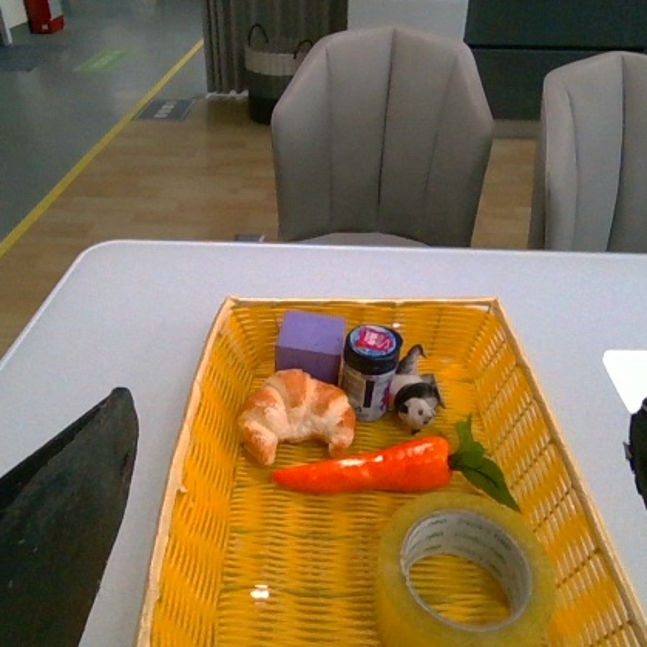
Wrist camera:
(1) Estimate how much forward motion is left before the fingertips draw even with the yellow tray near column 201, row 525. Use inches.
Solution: approximately 7.9 inches
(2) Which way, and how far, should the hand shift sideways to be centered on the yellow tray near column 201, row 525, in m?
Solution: 0.091 metres to the left
